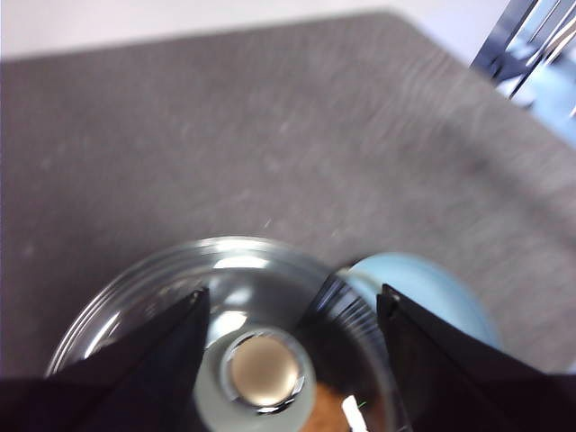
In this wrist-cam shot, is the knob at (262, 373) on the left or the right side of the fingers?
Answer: Left.
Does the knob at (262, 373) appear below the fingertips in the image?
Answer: Yes.
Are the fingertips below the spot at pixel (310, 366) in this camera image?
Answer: No.
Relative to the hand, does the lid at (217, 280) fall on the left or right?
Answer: Left.
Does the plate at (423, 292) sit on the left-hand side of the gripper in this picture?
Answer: No.
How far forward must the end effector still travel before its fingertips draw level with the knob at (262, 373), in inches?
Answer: 2.5 in.
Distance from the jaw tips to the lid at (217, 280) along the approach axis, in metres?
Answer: 0.196 m.
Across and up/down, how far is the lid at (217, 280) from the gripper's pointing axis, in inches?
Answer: 2.6 in left, 4.1 in down.
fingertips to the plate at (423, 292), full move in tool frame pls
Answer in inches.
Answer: 6.4 in right, 7.8 in down, 13.1 in forward.
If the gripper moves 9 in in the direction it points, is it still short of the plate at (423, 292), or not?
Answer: Yes.
